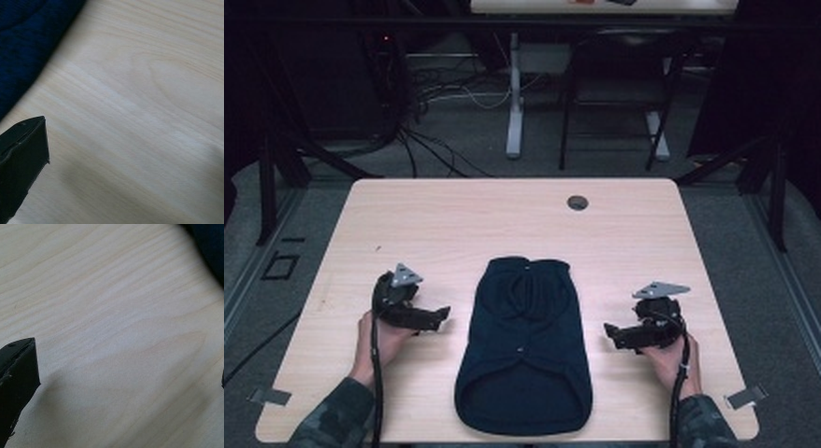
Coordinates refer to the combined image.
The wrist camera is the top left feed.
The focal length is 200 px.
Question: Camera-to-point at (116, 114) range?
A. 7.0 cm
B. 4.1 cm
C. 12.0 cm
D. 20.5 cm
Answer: C.

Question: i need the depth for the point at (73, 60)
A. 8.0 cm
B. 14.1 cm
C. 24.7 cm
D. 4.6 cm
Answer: B.

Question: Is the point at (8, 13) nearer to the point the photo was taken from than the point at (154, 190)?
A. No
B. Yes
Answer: A.

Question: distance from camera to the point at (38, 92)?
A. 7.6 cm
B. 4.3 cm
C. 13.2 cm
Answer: C.

